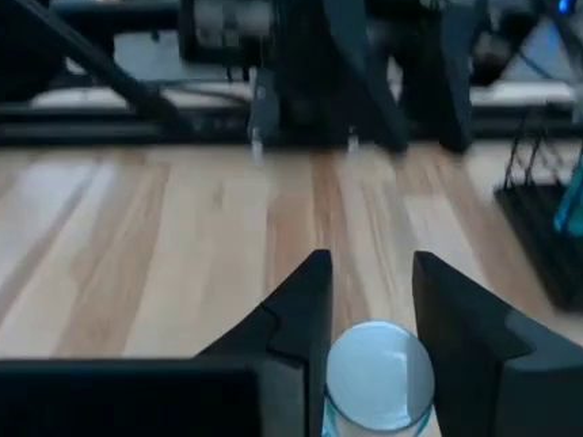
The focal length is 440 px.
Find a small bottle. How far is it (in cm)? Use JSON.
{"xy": [579, 211], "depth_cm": 35.6}
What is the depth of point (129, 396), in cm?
3.4
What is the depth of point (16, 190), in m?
0.42
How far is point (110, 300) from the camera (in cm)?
31.9
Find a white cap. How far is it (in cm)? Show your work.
Position in the image: (380, 369)
Endpoints: (327, 377), (433, 377)
Apparent size = 433 - 327 = 106 px
Physical size ≈ 2.0 cm
Depth = focal length × physical size / apparent size = 440 × 2.0 / 106 = 8.3 cm
